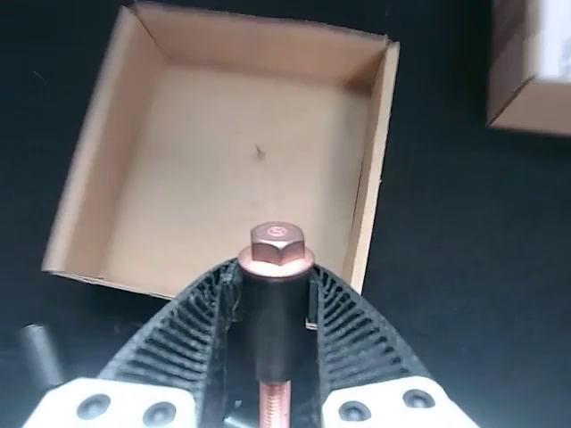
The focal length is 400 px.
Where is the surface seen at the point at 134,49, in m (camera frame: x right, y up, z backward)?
(-0.084, 0.091, -0.233)

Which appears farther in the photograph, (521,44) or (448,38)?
(448,38)

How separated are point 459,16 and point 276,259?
24.2 centimetres

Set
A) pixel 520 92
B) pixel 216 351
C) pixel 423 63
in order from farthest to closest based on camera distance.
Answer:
pixel 423 63
pixel 520 92
pixel 216 351

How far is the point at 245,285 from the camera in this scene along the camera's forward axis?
11.6 cm

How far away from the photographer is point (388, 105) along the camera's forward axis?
8.39 inches

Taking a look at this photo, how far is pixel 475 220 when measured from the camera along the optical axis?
0.239 meters

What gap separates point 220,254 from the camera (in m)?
0.232

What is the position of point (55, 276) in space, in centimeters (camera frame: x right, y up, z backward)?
(-13.3, -4.1, -24.0)

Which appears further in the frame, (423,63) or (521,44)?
(423,63)

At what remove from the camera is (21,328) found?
23.4 cm

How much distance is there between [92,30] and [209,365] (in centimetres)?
27.7

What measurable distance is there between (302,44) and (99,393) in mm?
205

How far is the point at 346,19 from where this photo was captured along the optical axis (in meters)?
0.273

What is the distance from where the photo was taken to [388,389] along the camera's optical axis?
78 millimetres

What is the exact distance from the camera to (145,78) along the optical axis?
0.248m

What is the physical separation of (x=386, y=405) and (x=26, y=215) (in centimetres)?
25.2

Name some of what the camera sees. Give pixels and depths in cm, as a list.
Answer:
- cardboard box (223, 177): 24.4 cm
- sleeved bolt (277, 294): 11.3 cm
